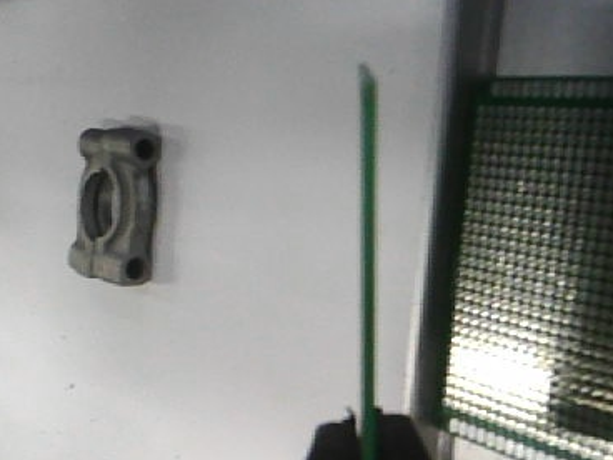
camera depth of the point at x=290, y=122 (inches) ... 9
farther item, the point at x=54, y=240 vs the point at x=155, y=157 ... point at x=54, y=240
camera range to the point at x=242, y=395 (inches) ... 10
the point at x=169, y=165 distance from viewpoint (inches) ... 11
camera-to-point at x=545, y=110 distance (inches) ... 7
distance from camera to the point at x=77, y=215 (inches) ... 12
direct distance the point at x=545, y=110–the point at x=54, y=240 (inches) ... 9
